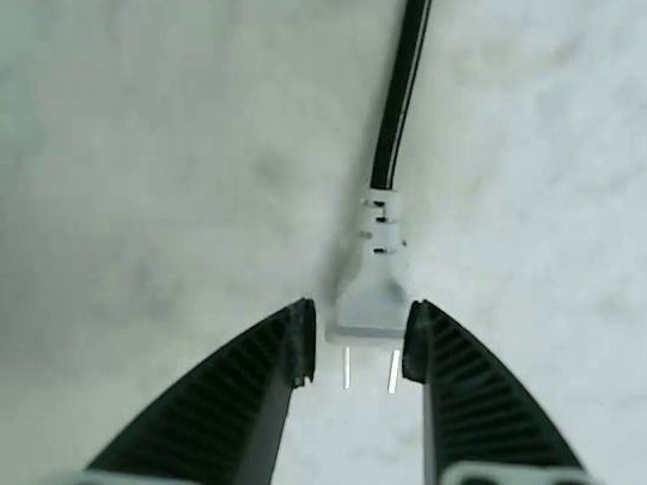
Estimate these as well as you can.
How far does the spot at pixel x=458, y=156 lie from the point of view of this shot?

0.124m.

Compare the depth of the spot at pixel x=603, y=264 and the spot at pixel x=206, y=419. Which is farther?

The spot at pixel x=603, y=264.

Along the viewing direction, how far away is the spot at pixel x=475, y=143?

0.123m.

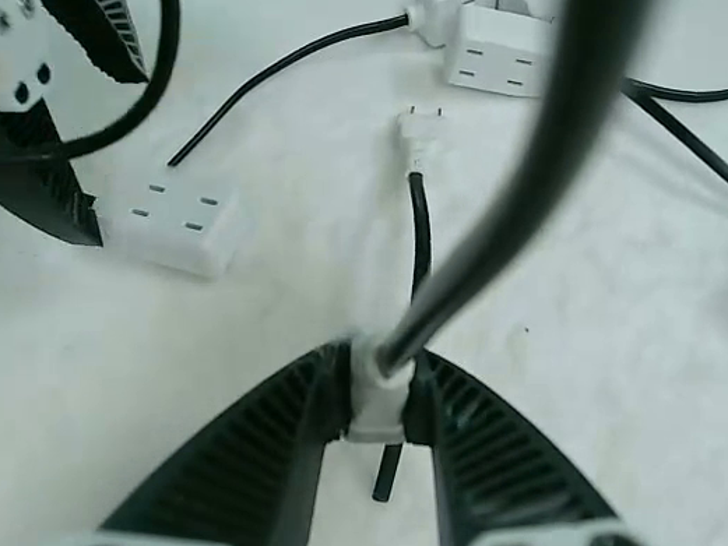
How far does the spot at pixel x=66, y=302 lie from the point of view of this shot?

0.234m.

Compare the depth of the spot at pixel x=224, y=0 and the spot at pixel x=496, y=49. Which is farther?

The spot at pixel x=224, y=0.

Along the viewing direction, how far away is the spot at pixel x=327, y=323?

0.226m.

